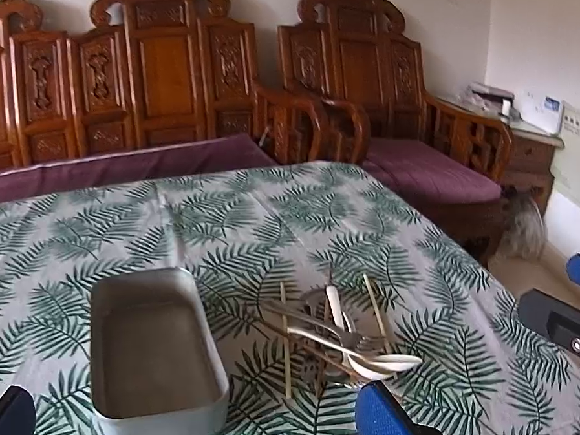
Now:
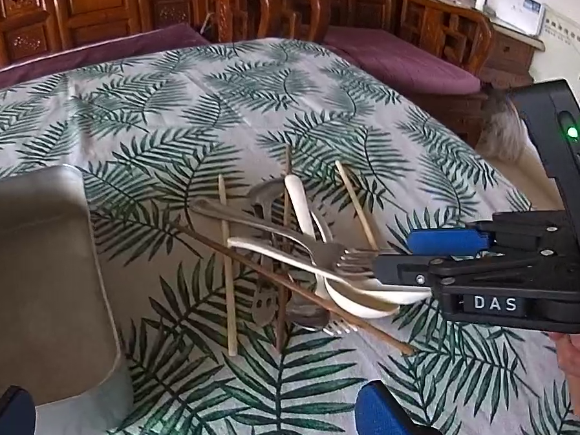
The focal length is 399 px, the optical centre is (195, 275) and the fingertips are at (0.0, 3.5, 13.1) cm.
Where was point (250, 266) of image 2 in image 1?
[300, 345]
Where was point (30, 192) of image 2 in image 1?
[153, 284]
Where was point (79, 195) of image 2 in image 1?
[191, 292]
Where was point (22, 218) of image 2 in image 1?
[141, 300]
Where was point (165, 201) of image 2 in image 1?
[243, 299]
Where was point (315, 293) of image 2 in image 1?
[342, 363]
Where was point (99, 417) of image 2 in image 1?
[204, 430]
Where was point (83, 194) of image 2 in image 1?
[194, 291]
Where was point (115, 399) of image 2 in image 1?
[216, 419]
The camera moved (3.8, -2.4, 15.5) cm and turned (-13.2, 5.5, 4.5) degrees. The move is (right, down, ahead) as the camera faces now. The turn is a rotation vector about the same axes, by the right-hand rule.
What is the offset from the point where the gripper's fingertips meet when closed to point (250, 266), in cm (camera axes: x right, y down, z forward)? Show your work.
Same point in image 1: (300, 345)
Lens distortion: too large to triangulate
Depth by eye: about 28.2 cm
Right of the camera = (x - centre x) * depth / focal length = (250 - 195) * 28.2 / 399 = 3.9 cm
Down from the camera = (y - centre y) * depth / focal length = (266 - 275) * 28.2 / 399 = -0.6 cm
From the fingertips = (right, down, depth) - fingertips = (3.9, -0.6, 28.2) - (0.0, 3.5, 13.1) = (3.9, -4.1, 15.1) cm
Between the fingers? no
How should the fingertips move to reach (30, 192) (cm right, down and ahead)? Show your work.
Same point in image 1: (153, 284)
Lens distortion: too large to triangulate
Depth by eye: about 31.2 cm
Right of the camera: about -14.0 cm
Down from the camera: about -7.1 cm
From the fingertips = (right, down, depth) - fingertips = (-14.0, -7.1, 31.2) - (0.0, 3.5, 13.1) = (-14.0, -10.6, 18.1) cm
Between the fingers? no
